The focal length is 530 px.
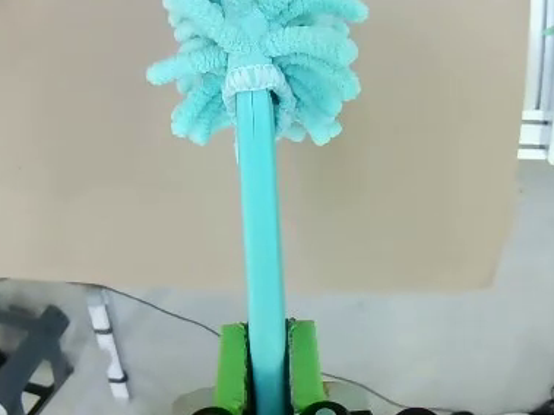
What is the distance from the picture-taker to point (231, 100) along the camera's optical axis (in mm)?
129

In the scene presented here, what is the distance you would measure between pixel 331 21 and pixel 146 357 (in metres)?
1.776

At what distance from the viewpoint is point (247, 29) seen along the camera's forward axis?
0.415 ft

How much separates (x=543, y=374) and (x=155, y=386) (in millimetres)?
1382

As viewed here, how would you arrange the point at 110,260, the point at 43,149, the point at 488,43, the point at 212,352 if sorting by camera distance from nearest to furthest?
the point at 488,43
the point at 43,149
the point at 110,260
the point at 212,352

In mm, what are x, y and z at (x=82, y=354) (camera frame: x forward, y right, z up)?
(1786, -697, -536)

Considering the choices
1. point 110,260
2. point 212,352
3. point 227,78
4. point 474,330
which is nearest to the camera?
point 227,78

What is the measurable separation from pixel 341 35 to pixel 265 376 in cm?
8.8

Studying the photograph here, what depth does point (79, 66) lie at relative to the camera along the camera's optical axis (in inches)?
16.47

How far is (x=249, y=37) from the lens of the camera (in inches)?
4.98

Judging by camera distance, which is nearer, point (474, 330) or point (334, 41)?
point (334, 41)

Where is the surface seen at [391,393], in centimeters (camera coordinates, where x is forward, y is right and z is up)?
(171.8, 39.6, -63.4)

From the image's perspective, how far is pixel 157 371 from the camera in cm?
178.0

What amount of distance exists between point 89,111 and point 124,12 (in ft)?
0.306

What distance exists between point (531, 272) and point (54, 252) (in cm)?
139.4

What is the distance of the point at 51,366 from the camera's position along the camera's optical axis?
1.674m

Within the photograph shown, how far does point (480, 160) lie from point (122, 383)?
5.542 ft

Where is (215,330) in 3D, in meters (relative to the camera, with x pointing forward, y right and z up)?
(1.672, -0.194, -0.398)

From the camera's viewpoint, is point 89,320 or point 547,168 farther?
point 89,320

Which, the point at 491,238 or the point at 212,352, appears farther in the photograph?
the point at 212,352

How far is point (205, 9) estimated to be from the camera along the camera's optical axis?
0.415 feet

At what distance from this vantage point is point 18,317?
5.437 feet

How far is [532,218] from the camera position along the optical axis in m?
1.398
